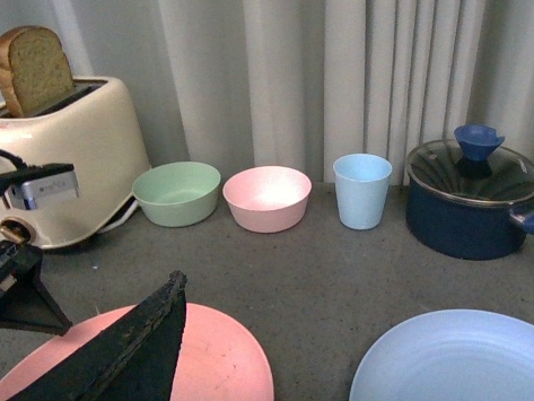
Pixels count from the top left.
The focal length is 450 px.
Prompt: How far is it from the fingertips to the light blue plate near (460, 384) (meters)? Digits only.
Response: 0.336

